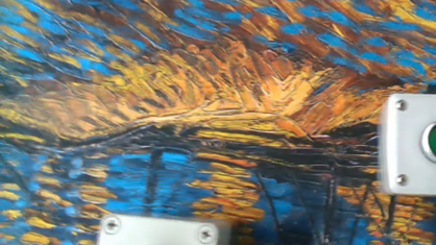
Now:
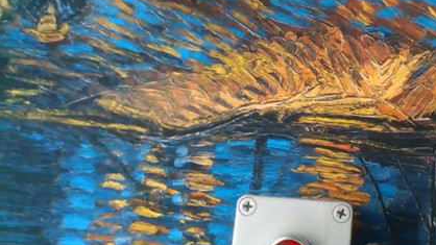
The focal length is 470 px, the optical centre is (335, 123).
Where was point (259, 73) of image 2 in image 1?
[158, 85]
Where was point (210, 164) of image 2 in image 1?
[104, 176]
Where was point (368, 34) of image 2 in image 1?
[271, 50]
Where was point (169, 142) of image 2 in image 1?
[65, 153]
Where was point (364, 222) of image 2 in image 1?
[257, 238]
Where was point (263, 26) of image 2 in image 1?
[165, 38]
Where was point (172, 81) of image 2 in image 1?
[71, 92]
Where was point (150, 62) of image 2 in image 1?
[51, 71]
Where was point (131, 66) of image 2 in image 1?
[32, 75]
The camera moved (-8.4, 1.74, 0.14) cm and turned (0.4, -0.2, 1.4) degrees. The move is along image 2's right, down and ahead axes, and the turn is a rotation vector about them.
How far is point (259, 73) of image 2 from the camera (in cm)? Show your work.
Same point in image 1: (158, 85)
Lens distortion: small
Corrected for the turn = (158, 85) rotated by (-0.4, 0.2, -1.4) degrees = (159, 93)
Parallax in x = 159 - 259 = -100 px
Pixels from centre = 159 - 335 = -176 px
Depth = (focal length * move right - pixels from centre * move ahead) / parallax = (470 * (-8.4) - (-176) * 0.14) / (-100) = (-3948 - (-24.64)) / (-100) = -3923.36 / (-100) = 39.2 cm
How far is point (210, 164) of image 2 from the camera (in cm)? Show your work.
Same point in image 1: (104, 176)
Lens distortion: small
Corrected for the turn = (104, 176) rotated by (-0.4, 0.2, -1.4) degrees = (107, 185)
Parallax in x = 107 - 210 = -103 px
Pixels from centre = 107 - 335 = -228 px
Depth = (focal length * move right - pixels from centre * move ahead) / parallax = (470 * (-8.4) - (-228) * 0.14) / (-103) = (-3948 - (-31.92)) / (-103) = -3916.08 / (-103) = 38.0 cm
